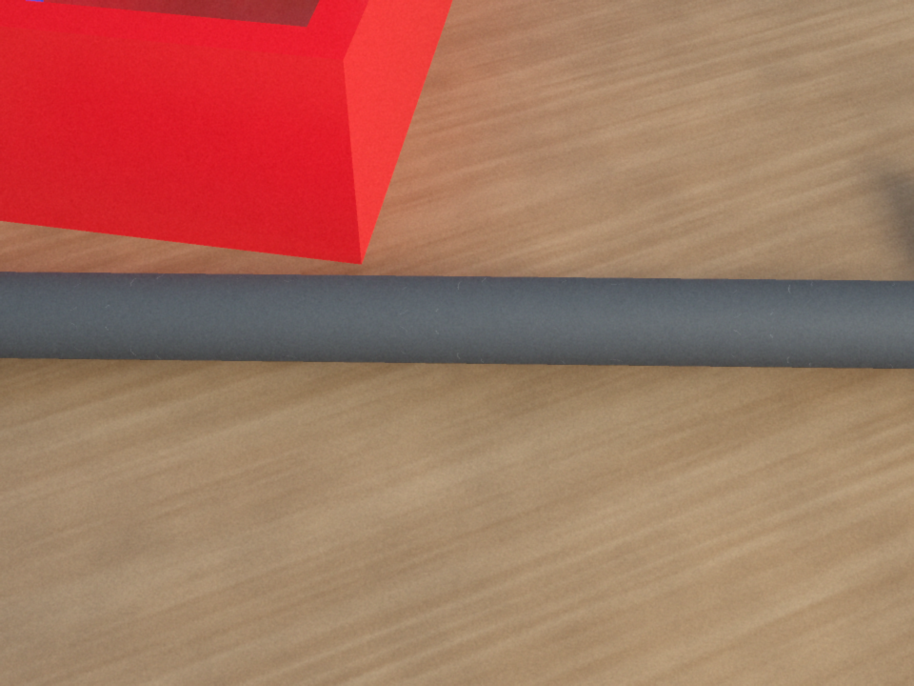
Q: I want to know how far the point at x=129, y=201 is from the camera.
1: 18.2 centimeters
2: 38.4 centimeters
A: 2
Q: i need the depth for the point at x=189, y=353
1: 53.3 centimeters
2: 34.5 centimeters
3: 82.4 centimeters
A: 2
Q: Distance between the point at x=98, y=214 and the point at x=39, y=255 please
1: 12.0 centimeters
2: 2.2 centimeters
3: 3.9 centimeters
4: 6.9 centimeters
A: 2
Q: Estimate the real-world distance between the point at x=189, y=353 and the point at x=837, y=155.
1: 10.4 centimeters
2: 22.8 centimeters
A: 2
